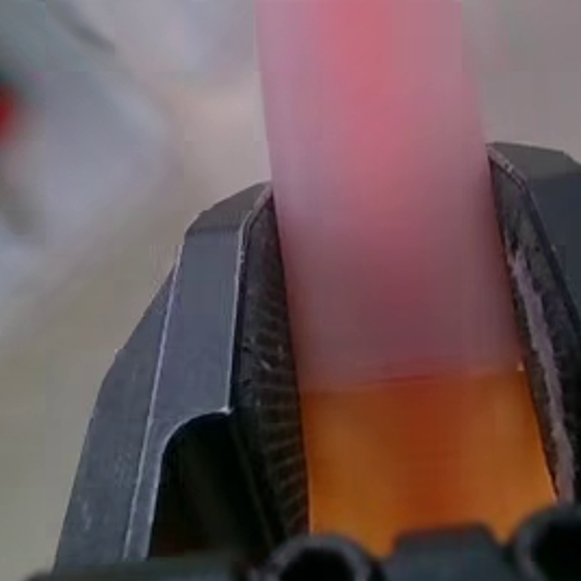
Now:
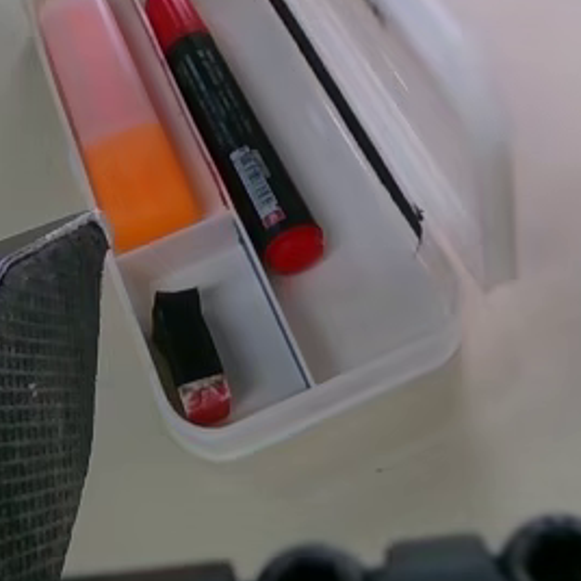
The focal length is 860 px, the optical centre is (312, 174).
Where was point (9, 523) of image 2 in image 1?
on the gripper
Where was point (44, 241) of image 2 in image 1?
on the gripper
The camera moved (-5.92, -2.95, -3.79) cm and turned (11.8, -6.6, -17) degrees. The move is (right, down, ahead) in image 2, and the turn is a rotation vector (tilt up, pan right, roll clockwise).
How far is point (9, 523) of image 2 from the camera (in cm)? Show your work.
Same point in image 1: it moves with the camera, so can't triangulate
Depth ≈ 7.0 cm
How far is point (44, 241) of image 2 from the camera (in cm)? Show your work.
Same point in image 1: it moves with the camera, so can't triangulate
Depth ≈ 8.6 cm
